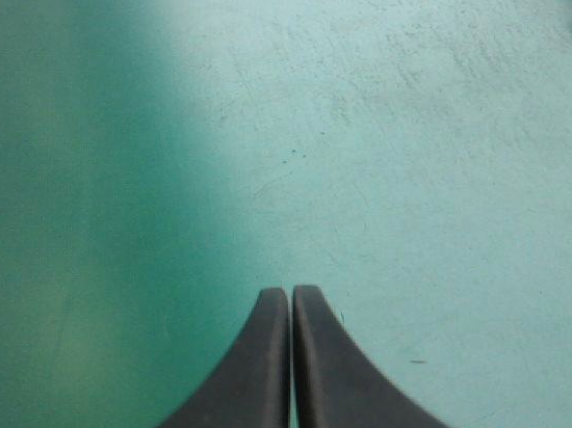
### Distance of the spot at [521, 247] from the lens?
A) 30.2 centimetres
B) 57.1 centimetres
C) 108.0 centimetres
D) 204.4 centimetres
A

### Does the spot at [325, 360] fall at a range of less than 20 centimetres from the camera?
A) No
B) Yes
B

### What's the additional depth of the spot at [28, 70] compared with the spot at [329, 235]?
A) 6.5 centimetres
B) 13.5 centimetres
B

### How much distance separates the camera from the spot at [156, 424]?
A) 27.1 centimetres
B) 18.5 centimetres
A

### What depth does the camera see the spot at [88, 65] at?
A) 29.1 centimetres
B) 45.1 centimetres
B

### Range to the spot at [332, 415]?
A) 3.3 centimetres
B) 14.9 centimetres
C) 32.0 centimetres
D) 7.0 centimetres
D

